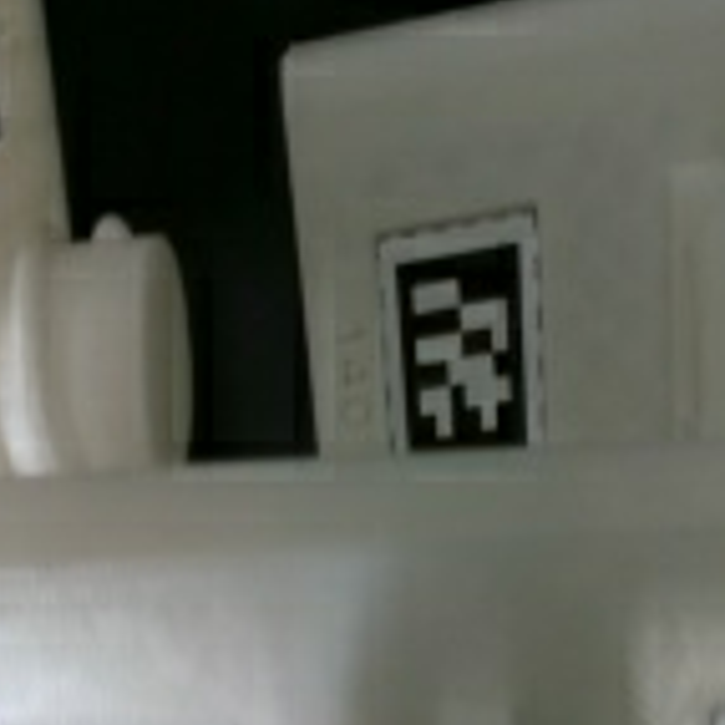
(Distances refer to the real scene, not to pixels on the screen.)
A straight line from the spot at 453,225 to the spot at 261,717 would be 64 millimetres long.
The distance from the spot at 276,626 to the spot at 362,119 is 62 millimetres.
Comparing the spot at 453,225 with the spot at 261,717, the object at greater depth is the spot at 453,225.
